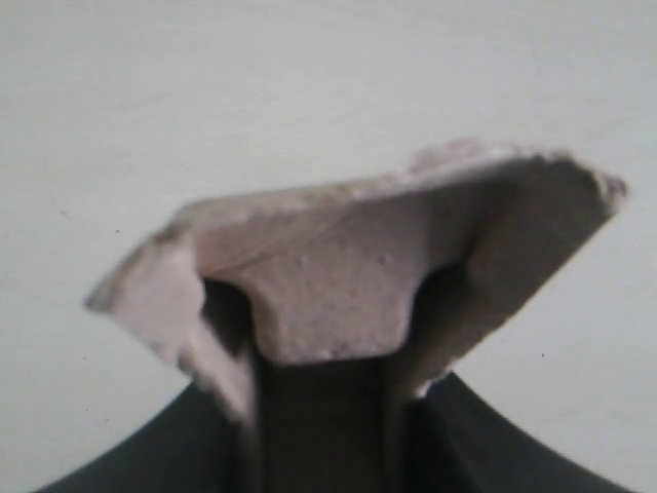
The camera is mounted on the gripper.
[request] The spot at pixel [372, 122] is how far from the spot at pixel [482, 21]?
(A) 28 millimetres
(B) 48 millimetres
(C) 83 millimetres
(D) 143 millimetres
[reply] (C)
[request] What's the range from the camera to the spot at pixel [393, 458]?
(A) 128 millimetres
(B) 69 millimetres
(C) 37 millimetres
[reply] (B)
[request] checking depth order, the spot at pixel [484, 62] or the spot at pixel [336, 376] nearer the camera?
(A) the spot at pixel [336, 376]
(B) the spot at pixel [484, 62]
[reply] (A)
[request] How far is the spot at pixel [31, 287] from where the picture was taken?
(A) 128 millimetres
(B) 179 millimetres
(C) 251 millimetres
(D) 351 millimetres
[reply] (C)
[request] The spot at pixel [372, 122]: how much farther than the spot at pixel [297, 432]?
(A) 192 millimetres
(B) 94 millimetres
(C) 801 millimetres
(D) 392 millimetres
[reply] (A)
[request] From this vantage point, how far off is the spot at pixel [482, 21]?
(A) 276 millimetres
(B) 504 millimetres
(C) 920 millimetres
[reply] (A)
